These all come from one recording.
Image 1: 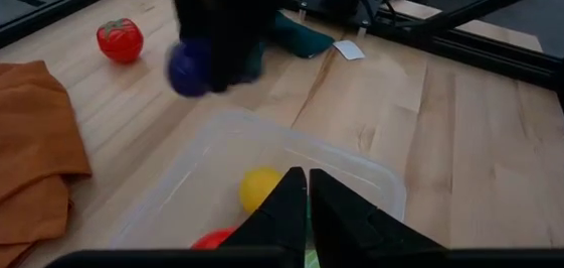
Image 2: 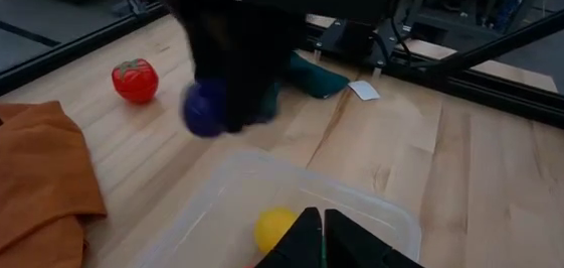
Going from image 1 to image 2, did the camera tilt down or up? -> up
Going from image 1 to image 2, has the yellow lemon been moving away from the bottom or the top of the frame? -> the top
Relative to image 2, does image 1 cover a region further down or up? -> down
